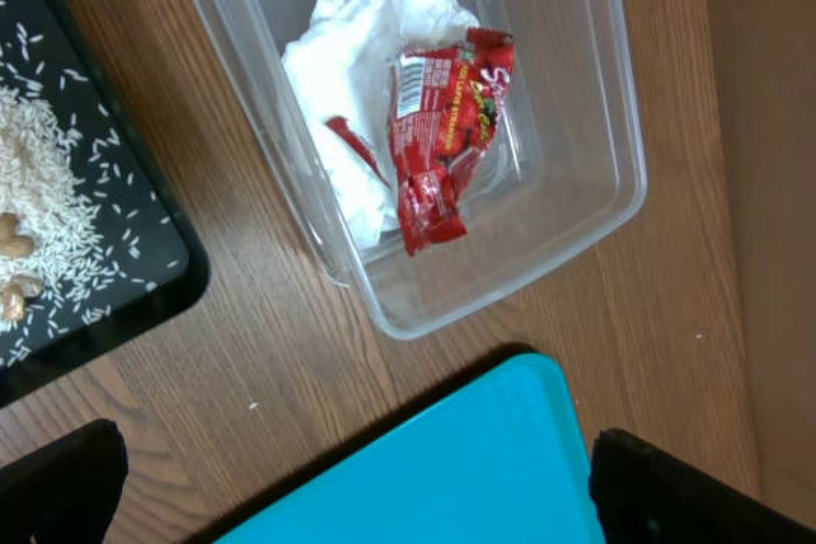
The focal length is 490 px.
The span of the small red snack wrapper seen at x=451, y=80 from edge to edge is 2.4 inches.
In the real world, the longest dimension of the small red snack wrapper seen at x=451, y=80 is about 4.4 inches.
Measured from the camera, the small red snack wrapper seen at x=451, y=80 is 10.5 inches away.
